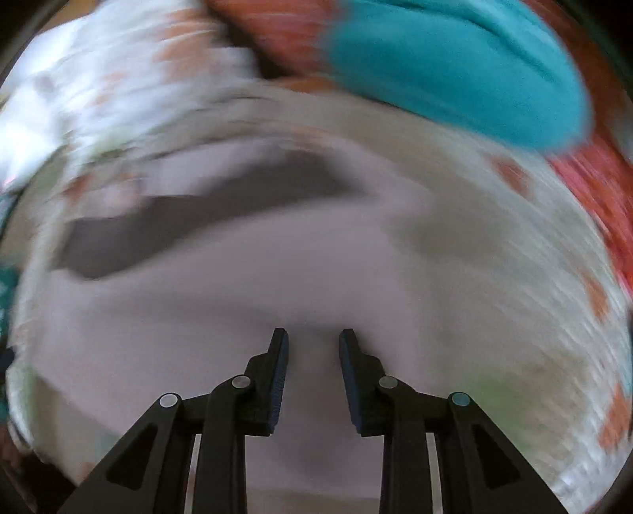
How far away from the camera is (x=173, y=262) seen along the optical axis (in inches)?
6.18

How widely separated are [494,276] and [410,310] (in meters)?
0.078

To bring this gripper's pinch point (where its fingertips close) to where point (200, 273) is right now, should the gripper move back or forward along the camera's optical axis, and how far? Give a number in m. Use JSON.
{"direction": "forward", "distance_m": 0.026}

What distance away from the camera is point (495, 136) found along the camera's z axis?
189 mm

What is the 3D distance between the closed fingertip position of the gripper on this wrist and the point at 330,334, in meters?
0.013

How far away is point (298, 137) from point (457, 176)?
0.159 m

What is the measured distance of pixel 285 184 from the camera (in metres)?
0.192

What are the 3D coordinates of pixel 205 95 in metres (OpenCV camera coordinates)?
(-0.168, -0.277, 0.278)

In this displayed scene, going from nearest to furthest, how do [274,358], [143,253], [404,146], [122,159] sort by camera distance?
[274,358] < [143,253] < [404,146] < [122,159]

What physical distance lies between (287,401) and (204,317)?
2.89 inches

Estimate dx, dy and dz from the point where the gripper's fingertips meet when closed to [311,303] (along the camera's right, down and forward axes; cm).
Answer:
(-0.2, -1.8, 1.9)

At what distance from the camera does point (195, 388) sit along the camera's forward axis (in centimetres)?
11.9

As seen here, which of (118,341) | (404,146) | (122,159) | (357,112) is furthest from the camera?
(122,159)

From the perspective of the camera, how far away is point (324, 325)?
14.1 centimetres

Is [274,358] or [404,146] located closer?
[274,358]

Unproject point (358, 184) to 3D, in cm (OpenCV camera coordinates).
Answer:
(3.7, -7.2, 18.8)

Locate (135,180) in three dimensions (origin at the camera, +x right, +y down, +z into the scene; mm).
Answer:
(-231, -121, 240)

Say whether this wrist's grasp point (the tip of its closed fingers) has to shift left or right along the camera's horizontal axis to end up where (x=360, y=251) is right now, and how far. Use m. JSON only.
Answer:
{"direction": "right", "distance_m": 0.031}

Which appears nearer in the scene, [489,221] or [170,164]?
[489,221]

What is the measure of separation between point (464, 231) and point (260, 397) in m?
0.180

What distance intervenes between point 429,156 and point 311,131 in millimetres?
120

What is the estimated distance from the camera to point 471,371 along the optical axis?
0.122m

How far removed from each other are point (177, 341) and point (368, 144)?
228 millimetres

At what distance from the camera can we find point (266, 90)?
0.277m

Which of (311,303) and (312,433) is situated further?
(311,303)

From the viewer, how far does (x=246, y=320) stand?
0.142 metres

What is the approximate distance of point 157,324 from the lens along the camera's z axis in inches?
5.51
